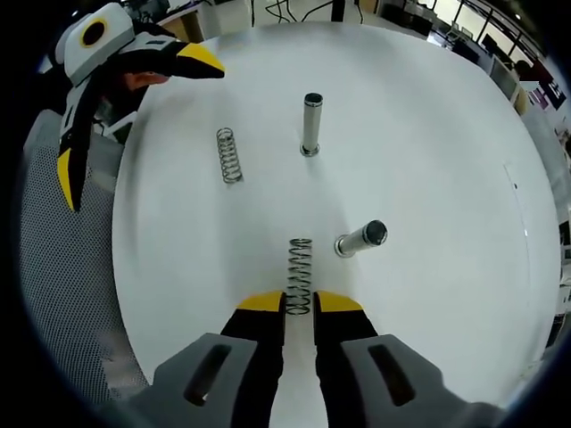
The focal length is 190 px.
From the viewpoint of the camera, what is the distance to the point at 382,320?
114 mm

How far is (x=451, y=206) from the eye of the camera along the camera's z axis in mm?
139

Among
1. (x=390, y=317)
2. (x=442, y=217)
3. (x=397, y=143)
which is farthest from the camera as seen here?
(x=397, y=143)

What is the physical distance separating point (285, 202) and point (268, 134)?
6.9 cm

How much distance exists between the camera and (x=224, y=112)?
0.17m

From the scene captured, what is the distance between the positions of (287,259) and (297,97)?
0.533 ft

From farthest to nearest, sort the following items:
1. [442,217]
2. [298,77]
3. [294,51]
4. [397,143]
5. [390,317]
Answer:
1. [294,51]
2. [298,77]
3. [397,143]
4. [442,217]
5. [390,317]

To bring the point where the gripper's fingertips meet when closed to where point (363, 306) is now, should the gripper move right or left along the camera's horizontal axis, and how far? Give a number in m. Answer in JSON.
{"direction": "right", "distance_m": 0.047}

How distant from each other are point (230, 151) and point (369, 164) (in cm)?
12.3

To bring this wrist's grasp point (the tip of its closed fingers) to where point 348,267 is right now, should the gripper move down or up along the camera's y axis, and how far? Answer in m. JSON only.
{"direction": "up", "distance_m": 0.020}

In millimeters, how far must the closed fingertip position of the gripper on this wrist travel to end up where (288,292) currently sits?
9

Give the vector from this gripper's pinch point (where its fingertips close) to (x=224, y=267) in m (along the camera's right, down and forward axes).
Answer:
(-0.055, -0.019, 0.004)

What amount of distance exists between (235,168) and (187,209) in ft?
0.18

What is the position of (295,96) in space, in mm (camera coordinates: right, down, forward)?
(3, -122, 178)

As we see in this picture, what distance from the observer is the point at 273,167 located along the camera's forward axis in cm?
15.2

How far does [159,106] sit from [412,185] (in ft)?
1.08

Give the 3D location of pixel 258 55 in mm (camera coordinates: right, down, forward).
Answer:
(-53, -236, 214)

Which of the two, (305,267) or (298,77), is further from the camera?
(298,77)

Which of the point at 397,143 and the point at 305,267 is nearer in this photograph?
the point at 305,267

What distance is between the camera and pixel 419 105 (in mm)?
180

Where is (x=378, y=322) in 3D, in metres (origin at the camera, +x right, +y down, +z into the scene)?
(0.064, 0.085, 0.114)

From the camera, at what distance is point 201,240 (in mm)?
135

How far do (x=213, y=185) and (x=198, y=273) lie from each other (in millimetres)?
74

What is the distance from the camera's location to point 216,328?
11.4 cm

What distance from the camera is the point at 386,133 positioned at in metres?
0.16

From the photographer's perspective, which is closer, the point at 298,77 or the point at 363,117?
the point at 363,117

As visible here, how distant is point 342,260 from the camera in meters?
0.13
